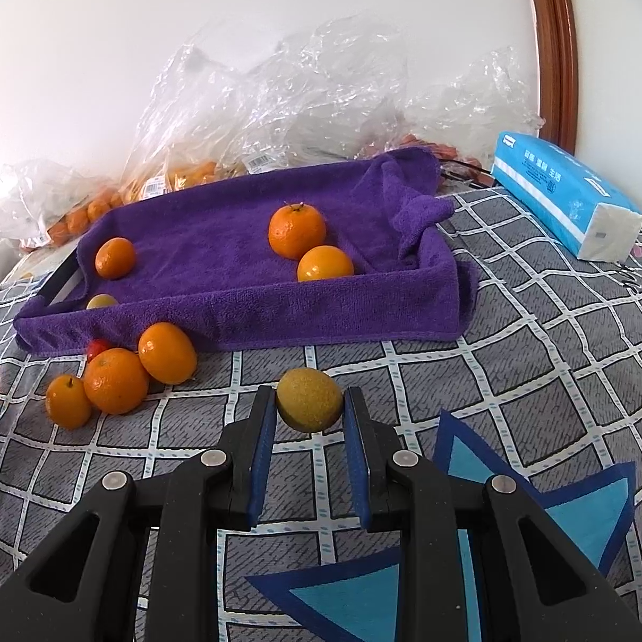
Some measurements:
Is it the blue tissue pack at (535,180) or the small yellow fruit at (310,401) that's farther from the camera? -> The blue tissue pack
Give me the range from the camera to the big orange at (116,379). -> 14.9 cm
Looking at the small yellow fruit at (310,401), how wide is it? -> 2.3 cm
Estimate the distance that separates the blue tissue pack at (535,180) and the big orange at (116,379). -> 34.9 cm
